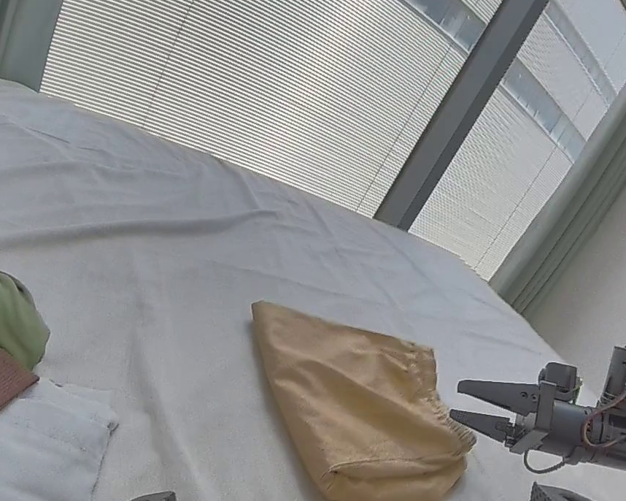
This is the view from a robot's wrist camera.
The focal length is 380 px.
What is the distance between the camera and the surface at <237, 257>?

Approximately 61.0 centimetres.

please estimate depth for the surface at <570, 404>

Approximately 30.9 centimetres.

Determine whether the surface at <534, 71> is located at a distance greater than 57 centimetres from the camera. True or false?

True.

